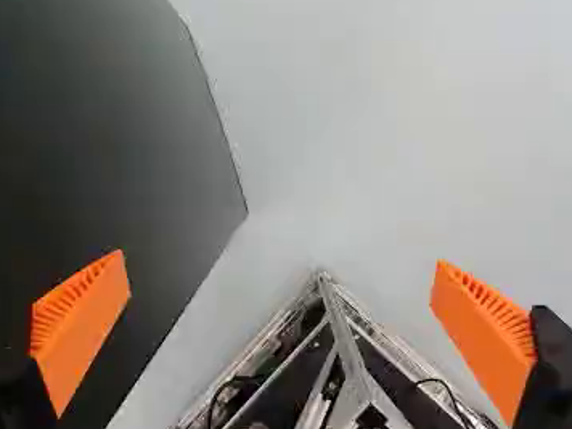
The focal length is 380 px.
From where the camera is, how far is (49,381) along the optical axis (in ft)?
0.40

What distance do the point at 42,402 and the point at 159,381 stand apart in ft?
3.08

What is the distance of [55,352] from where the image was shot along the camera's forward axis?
0.13 meters

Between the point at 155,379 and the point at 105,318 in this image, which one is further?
the point at 155,379

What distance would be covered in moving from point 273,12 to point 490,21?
1.687 ft

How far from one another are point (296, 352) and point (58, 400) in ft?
1.75

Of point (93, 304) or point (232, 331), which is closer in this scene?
point (93, 304)

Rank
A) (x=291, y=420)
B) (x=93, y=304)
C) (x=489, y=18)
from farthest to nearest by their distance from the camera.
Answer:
(x=489, y=18), (x=291, y=420), (x=93, y=304)

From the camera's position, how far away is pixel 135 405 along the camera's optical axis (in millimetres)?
976

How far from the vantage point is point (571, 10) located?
0.88m

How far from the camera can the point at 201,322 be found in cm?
94.7

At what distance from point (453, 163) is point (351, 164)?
248 mm

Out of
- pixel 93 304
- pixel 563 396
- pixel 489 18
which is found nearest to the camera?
pixel 563 396

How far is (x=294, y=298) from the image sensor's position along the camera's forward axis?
3.022ft

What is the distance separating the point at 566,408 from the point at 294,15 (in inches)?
36.50

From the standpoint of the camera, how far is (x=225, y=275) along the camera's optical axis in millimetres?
938

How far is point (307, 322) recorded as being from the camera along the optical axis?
844mm

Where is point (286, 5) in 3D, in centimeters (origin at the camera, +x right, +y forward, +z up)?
(0.2, 87.3, 49.1)

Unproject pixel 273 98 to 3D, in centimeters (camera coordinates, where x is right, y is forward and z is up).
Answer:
(-2.8, 89.4, 27.3)

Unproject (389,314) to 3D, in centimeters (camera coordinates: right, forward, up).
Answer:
(25.1, 95.5, -24.1)

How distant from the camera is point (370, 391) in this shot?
0.40 metres

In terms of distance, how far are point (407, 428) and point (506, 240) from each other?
2.309 ft

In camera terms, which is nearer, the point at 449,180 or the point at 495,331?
the point at 495,331
